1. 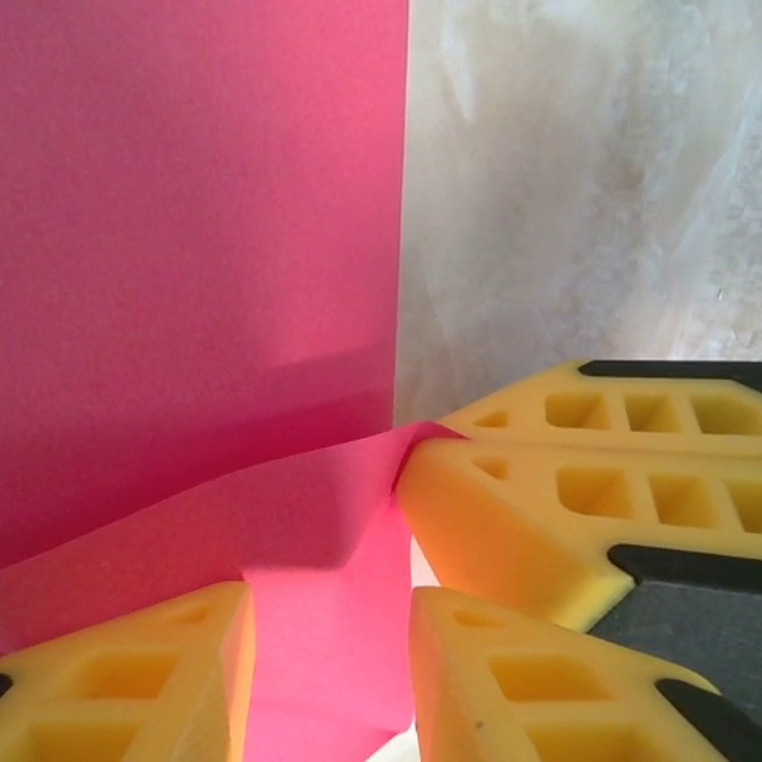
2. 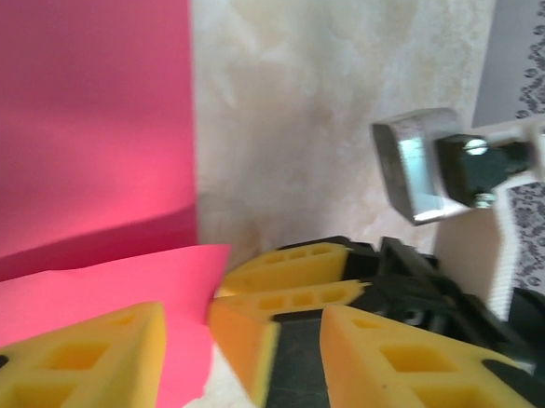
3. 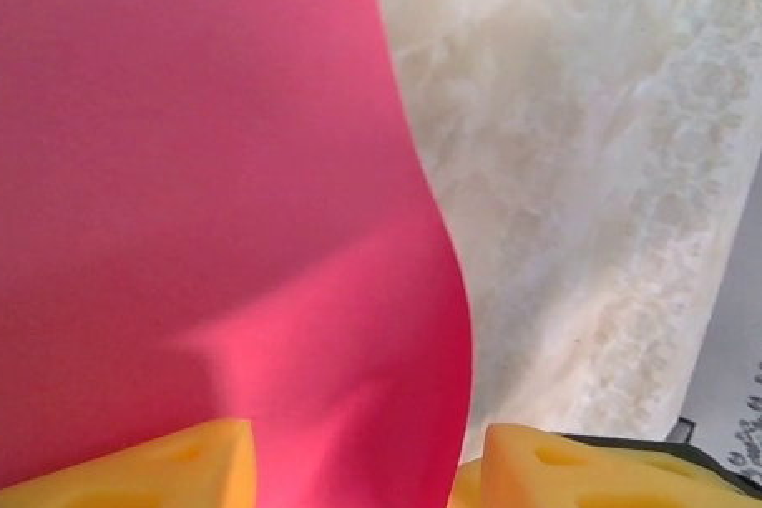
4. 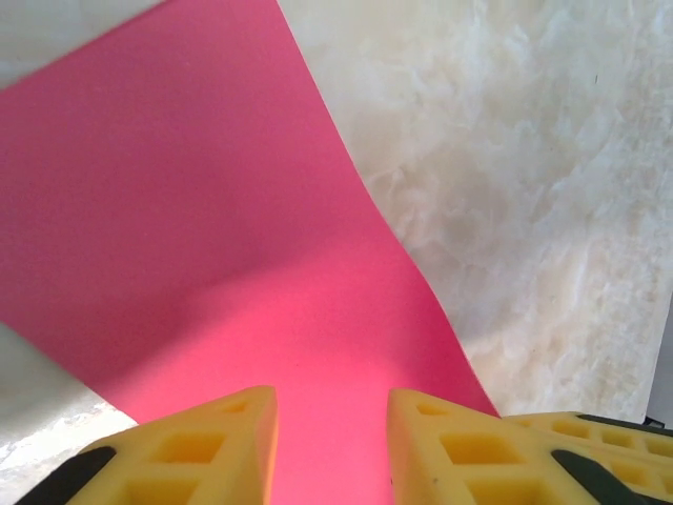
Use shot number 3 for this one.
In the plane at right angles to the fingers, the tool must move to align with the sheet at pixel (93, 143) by 3.2 cm to the left and 4.7 cm up.
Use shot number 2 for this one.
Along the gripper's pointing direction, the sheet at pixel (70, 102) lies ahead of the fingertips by 4.2 cm.
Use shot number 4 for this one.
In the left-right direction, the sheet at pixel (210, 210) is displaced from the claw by 3.2 cm to the left.
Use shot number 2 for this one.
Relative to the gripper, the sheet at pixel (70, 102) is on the left.
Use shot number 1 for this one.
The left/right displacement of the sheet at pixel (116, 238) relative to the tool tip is 2.6 cm to the left.
